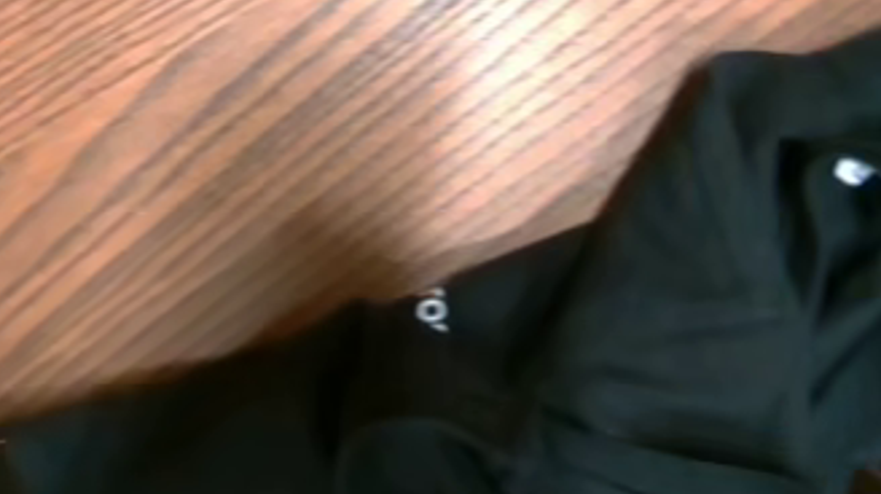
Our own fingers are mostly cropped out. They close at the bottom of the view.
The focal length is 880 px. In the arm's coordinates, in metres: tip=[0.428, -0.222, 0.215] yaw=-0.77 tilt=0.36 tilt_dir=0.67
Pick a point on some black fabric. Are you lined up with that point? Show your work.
Black fabric: pixel (522, 476)
Going straight down, the gripper lands at: (405, 218)
Error right in the picture ≈ 0.038 m
Error up in the picture ≈ -0.079 m
Picture right, in the arm's axes = (cos(yaw), sin(yaw)) = (cos(-0.77), sin(-0.77)) = (0.718, -0.696)
Picture up, in the arm's axes = (-sin(yaw), cos(yaw)) = (0.696, 0.718)
Move = error right × picture right + error up × picture up = 0.038 × (0.718, -0.696) + (-0.079) × (0.696, 0.718) = (-0.028, -0.083) m
Target = tip + move = (0.428, -0.222) + (-0.028, -0.083) = (0.400, -0.305) m
Length of the move = √((-0.028)² + (-0.083)²) = 0.088 m
Lined up (within 0.02 m)? 0.088 ≥ 0.02, so no
